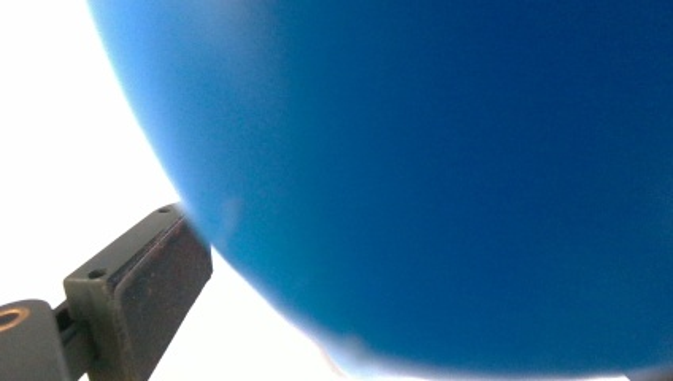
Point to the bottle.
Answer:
(445, 159)

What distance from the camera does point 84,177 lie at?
19.6 cm

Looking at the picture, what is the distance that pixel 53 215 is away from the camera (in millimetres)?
185

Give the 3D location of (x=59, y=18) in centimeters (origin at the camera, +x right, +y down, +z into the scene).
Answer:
(-21.7, -13.7, 27.0)

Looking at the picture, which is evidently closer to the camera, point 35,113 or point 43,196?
point 43,196

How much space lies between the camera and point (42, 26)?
266 millimetres

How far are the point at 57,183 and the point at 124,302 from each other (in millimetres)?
180

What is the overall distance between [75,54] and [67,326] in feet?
0.866

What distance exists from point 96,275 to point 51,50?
10.92 inches

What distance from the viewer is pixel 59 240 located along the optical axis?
178 mm

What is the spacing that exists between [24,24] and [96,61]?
0.276ft

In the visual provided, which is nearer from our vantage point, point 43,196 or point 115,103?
point 43,196

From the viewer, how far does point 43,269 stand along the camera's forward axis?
0.171 meters

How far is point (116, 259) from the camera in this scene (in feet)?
0.220

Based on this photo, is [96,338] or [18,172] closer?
[96,338]

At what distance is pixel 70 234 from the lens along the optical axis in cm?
17.9

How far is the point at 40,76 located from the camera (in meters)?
0.239

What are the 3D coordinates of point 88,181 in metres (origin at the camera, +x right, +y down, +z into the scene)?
(-0.140, -0.005, 0.194)
